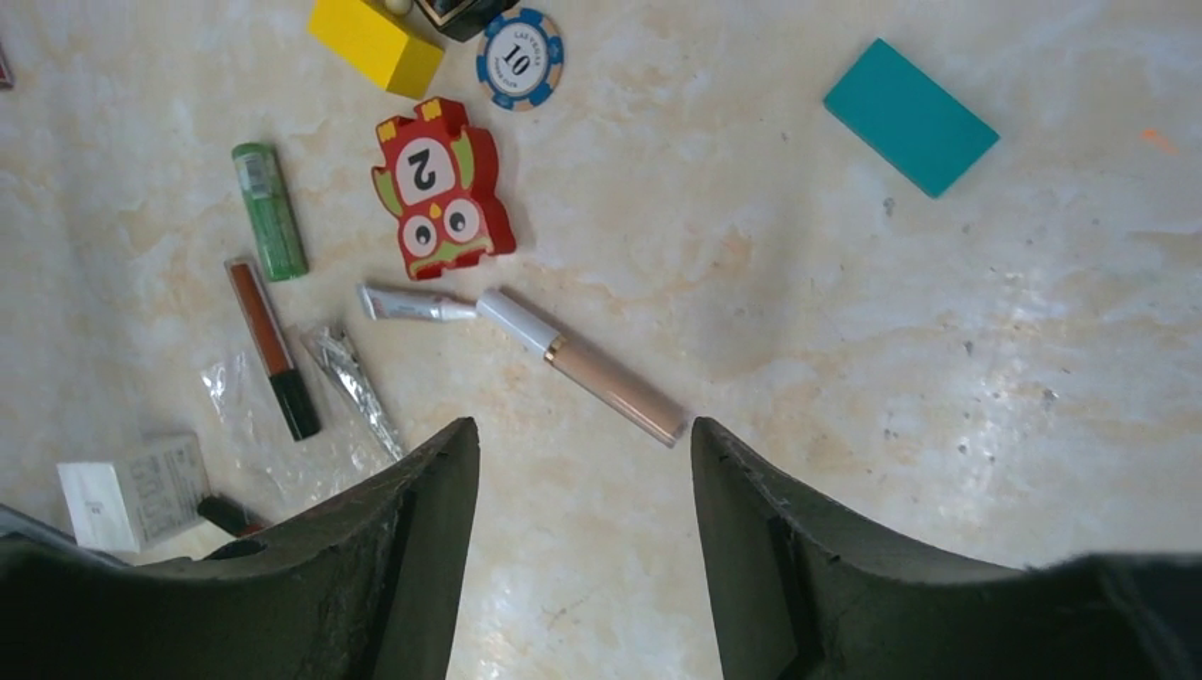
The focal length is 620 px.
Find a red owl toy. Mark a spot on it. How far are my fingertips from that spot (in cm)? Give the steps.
Where the fingertips would meet: at (585, 429), depth ~ 14.9 cm
Red owl toy: at (435, 177), depth ~ 25.9 cm
Forward = object depth - fingertip depth = 25.9 - 14.9 = 11.0 cm
Right of the fingertips ~ -6.6 cm
Down from the fingertips ~ -9.1 cm
Straight-line distance = sqrt(forward**2 + right**2 + down**2) = sqrt(11.0**2 + (-6.6)**2 + (-9.1)**2) = 15.7 cm
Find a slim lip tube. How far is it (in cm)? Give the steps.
Location: (285, 378)
Edge pixels: (235, 257), (309, 435)
Apparent size = sqrt((309 - 235)**2 + (435 - 257)**2) = 193 px
Physical size ~ 10.3 cm
Distance = focal length * physical size / apparent size = 620 * 10.3 / 193 = 33.1 cm
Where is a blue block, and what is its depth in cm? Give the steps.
Location: (912, 121)
Edge pixels: (851, 69), (967, 168)
Apparent size = sqrt((967 - 851)**2 + (168 - 69)**2) = 153 px
Physical size ~ 4.9 cm
Distance = focal length * physical size / apparent size = 620 * 4.9 / 153 = 19.9 cm
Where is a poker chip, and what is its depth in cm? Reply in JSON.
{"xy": [519, 57], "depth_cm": 25.1}
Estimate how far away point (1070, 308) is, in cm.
19.9
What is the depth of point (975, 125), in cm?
19.0
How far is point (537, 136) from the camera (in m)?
0.258
